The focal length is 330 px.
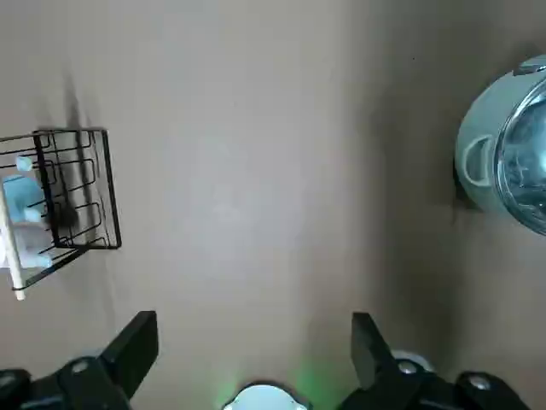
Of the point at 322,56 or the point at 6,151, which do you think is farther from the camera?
the point at 6,151

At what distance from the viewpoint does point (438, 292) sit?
0.626m

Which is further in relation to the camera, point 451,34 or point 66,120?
point 66,120

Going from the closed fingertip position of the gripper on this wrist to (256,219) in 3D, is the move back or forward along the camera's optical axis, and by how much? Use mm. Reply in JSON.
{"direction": "forward", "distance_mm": 457}

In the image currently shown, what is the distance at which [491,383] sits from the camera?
0.087m

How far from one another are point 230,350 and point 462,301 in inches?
18.50

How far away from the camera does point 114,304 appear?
0.679 meters

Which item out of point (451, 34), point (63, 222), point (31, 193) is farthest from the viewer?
point (63, 222)

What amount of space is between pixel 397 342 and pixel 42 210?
2.365ft

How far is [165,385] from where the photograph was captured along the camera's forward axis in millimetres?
722

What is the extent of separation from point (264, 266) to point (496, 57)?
0.524 metres

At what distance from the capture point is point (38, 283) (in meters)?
0.680

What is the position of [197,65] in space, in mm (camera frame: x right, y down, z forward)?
(-129, -242, 553)

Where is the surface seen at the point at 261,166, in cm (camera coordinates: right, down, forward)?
(-2.3, -7.6, 58.8)

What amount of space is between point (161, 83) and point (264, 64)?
0.178 metres

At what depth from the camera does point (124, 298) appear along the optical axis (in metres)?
0.674

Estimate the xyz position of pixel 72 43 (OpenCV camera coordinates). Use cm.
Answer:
(-34.2, -28.1, 55.7)

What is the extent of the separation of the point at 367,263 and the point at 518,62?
0.408 metres

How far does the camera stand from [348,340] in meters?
0.661

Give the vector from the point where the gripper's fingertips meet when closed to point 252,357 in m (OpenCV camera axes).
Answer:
(-0.037, 0.257, 0.532)

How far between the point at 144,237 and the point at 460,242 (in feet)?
1.937

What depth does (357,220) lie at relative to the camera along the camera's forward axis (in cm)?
60.1

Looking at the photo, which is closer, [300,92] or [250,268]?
[300,92]

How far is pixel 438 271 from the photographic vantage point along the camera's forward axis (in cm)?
61.5

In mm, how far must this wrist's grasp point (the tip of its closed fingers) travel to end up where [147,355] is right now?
50

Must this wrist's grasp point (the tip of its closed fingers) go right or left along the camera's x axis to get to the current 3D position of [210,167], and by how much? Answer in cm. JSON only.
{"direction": "left", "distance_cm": 10.7}

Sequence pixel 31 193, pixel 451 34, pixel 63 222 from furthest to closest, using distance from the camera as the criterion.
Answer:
pixel 63 222 > pixel 31 193 > pixel 451 34
